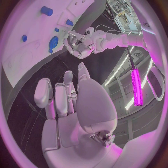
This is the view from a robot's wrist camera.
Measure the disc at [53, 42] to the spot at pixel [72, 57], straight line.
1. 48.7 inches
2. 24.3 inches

2.

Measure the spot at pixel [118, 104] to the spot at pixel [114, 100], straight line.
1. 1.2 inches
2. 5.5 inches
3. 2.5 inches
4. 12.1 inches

4.

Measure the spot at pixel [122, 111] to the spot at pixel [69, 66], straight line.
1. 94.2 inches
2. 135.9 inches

1.

